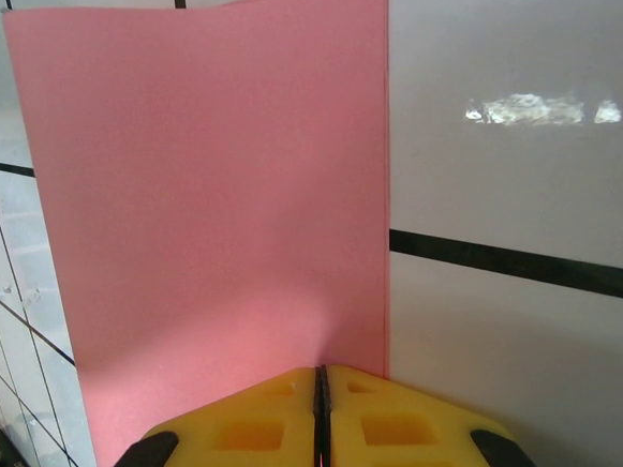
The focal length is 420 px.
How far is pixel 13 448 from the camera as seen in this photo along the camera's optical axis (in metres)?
0.445

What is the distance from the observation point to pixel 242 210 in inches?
3.70

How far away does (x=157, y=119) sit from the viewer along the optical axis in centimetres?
10.4

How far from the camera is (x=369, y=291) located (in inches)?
3.12

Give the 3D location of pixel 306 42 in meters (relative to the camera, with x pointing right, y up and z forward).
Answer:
(-0.001, 0.033, 0.073)

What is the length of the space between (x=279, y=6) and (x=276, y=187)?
33 mm

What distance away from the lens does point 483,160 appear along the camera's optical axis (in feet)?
0.195

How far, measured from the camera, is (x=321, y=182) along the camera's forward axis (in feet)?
0.260

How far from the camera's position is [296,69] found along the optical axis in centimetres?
7.6

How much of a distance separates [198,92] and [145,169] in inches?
1.26

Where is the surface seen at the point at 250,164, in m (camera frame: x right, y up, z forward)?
(-0.013, 0.014, 0.089)

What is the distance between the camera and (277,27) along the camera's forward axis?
0.076 m

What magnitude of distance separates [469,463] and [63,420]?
0.968 ft

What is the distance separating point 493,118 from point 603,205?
0.017 meters

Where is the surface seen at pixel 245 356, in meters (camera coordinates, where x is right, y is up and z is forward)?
(-0.017, -0.032, 0.109)

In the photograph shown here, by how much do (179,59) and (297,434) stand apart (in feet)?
0.261

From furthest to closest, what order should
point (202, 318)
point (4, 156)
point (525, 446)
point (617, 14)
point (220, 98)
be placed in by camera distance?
point (4, 156) → point (202, 318) → point (220, 98) → point (525, 446) → point (617, 14)

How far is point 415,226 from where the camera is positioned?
0.227 ft

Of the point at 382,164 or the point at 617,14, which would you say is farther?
the point at 382,164

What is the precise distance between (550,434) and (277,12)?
0.272ft

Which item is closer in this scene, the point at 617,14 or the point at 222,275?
the point at 617,14

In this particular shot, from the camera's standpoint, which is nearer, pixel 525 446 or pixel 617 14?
pixel 617 14

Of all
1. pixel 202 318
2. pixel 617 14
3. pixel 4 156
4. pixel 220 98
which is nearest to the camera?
pixel 617 14
